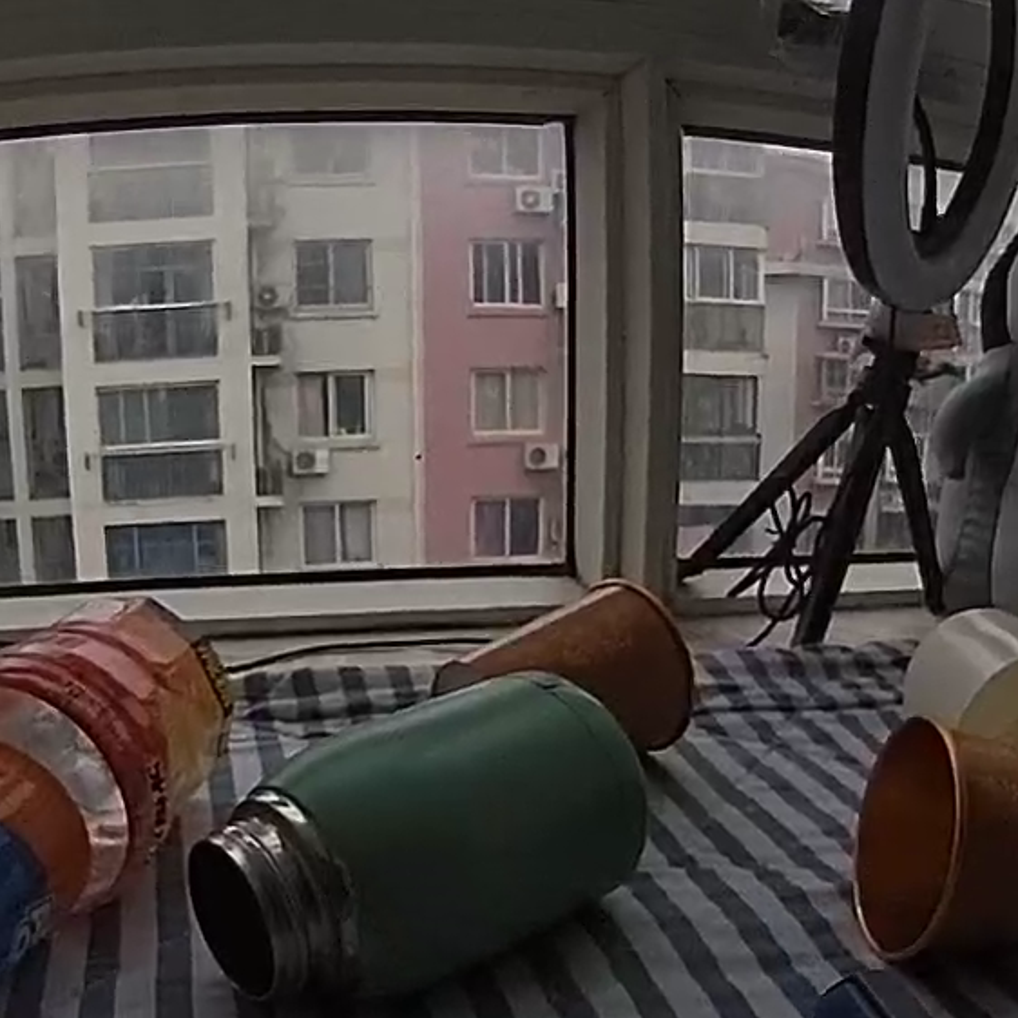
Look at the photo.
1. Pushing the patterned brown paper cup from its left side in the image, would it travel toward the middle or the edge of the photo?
The edge.
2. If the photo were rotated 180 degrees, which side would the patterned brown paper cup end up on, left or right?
Left.
